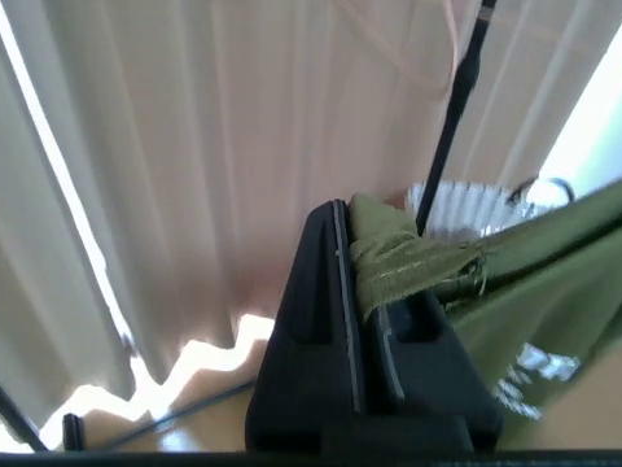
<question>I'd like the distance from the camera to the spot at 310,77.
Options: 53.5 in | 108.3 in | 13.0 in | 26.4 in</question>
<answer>26.4 in</answer>
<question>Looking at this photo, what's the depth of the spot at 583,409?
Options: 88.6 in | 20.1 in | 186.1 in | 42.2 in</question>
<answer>42.2 in</answer>
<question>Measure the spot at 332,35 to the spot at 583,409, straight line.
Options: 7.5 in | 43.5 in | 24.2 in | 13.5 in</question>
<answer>43.5 in</answer>
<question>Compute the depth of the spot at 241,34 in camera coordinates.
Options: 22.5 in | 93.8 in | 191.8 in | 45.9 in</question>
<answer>22.5 in</answer>
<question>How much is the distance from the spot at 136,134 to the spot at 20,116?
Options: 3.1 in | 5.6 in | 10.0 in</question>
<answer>5.6 in</answer>
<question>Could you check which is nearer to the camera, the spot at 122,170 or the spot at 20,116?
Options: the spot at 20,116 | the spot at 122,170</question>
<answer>the spot at 20,116</answer>
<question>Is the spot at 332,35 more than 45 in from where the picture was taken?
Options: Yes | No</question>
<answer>No</answer>
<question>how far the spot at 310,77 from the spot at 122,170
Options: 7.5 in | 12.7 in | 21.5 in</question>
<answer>12.7 in</answer>
